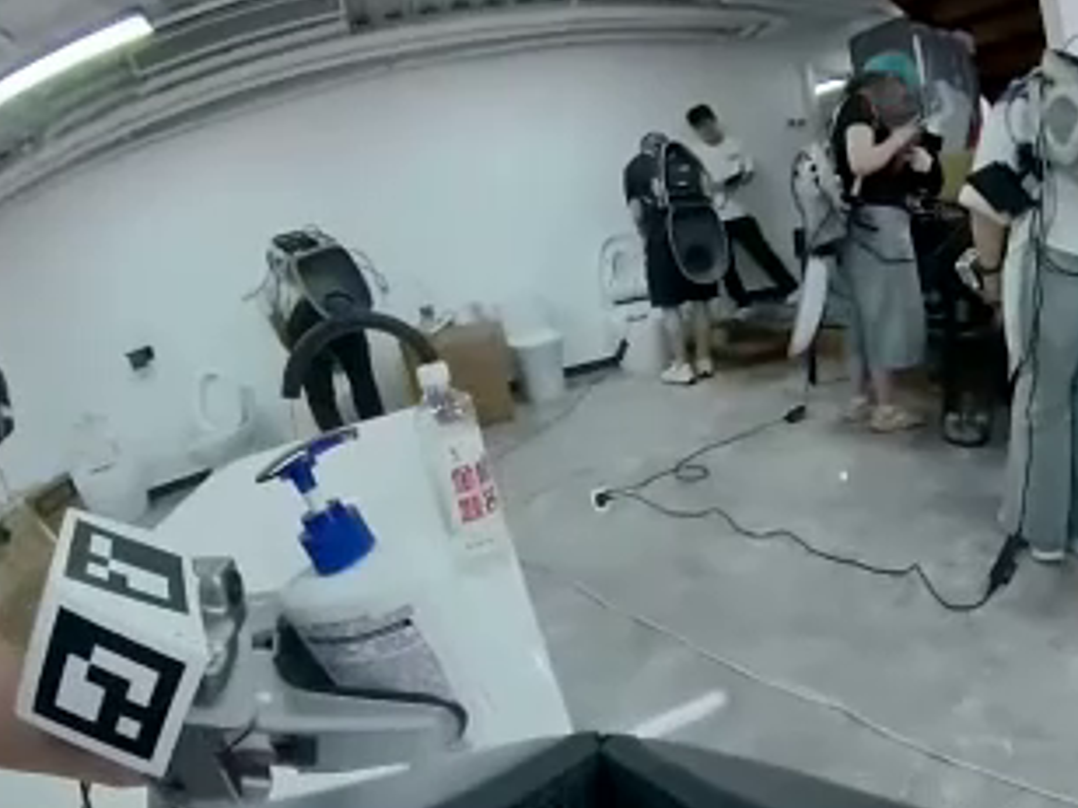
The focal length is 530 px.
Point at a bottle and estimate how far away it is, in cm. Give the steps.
Position in the image: (467, 498)
Edge pixels: (430, 366), (485, 557)
Apparent size = sqrt((485 - 430)^2 + (557 - 366)^2) = 199 px
Actual size ≈ 20.9 cm
Depth = focal length * actual size / apparent size = 530 * 20.9 / 199 = 55.7 cm
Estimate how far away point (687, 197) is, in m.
2.599
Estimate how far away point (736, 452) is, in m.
2.177
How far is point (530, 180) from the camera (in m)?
3.423
